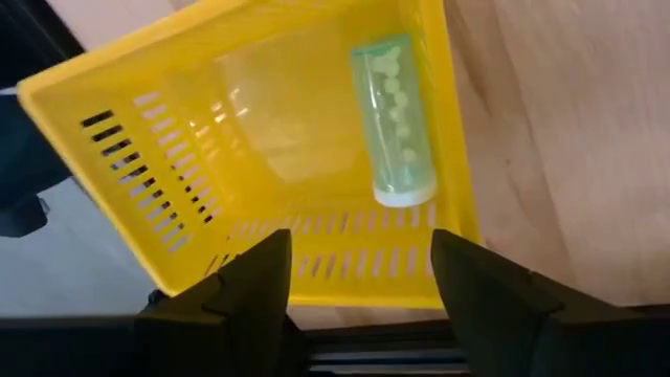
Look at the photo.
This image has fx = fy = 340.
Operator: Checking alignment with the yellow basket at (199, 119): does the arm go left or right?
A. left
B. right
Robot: A
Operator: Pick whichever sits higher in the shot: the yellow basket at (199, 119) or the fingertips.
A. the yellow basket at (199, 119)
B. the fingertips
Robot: A
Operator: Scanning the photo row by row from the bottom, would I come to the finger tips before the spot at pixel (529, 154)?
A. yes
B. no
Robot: A
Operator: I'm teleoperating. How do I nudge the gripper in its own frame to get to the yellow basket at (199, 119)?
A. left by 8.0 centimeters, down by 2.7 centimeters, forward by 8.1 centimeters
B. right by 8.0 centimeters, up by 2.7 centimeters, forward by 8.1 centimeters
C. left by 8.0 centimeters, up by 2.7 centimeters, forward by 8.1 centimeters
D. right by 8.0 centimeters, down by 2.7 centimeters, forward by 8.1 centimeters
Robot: C
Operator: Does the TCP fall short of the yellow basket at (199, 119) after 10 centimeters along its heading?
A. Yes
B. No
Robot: B
